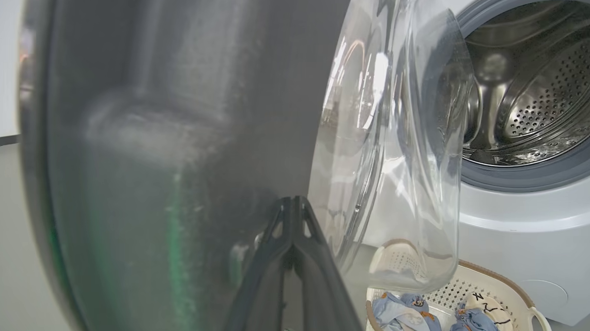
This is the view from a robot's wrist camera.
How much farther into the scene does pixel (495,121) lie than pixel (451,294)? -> 11.9cm
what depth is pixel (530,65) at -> 54.3cm
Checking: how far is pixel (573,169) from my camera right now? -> 36.3cm
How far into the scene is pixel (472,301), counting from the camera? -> 49.2cm
